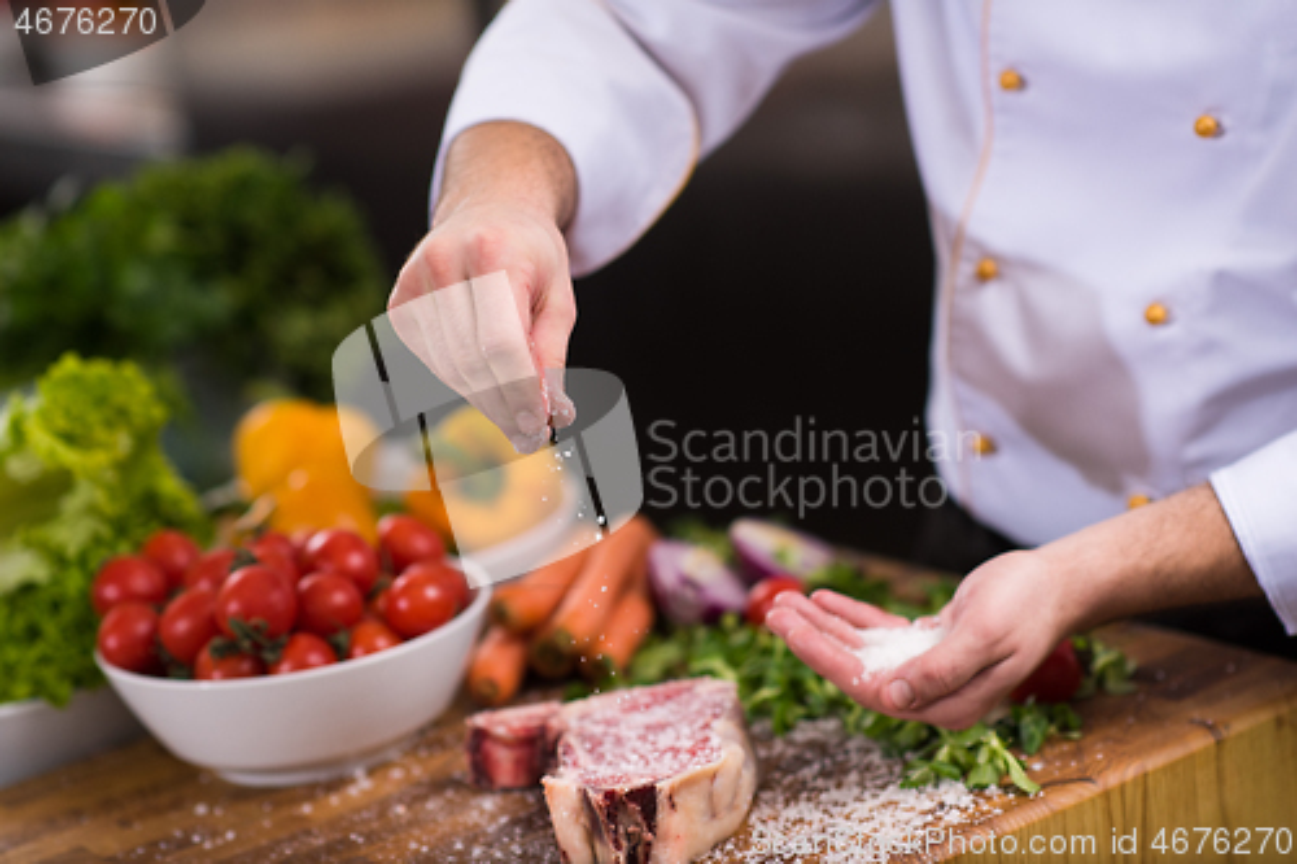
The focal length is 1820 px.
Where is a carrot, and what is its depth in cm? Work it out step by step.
Pixel: (592, 598)
Edges: (540, 673), (647, 520)
Span in the image = sqrt((647 - 540)^2 + (673 - 520)^2) = 187 px
Physical span: about 10.9 cm
Distance from the camera = focal length * physical span / span in the image = 1820 * 10.9 / 187 = 106.1 cm
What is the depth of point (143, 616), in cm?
95.7
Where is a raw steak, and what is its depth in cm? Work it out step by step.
Pixel: (649, 774)
Edges: (551, 818), (745, 730)
Span in the image = sqrt((745 - 551)^2 + (818 - 730)^2) = 213 px
Physical span: about 9.9 cm
Distance from the camera = focal length * physical span / span in the image = 1820 * 9.9 / 213 = 84.6 cm
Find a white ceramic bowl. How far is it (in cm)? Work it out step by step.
Pixel: (304, 707)
Edges: (159, 738), (460, 675)
Span in the image = sqrt((460 - 159)^2 + (738 - 675)^2) = 308 px
Physical span: about 15.8 cm
Distance from the camera = focal length * physical span / span in the image = 1820 * 15.8 / 308 = 93.4 cm
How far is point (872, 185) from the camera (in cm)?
141.2
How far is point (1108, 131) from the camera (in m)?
0.972
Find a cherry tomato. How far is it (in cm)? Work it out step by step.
Pixel: (255, 603)
Edges: (216, 600), (297, 603)
Span in the image = sqrt((297 - 216)^2 + (603 - 600)^2) = 81 px
Physical span: about 4.1 cm
Distance from the camera = focal length * physical span / span in the image = 1820 * 4.1 / 81 = 92.1 cm
